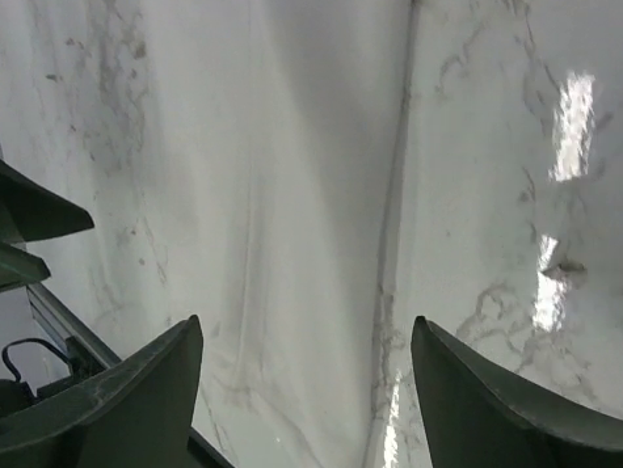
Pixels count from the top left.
Query: What's the camera depth reading for the surface at (366,169)?
Result: around 0.206 m
Query: Is the surface at (527,178) less than 0.07 m out from the lens?
Result: no
Query: Camera-to-surface at (509,334) range?
Result: around 0.177 m
Query: The surface at (446,254): less than 0.39 m from camera?
Result: yes
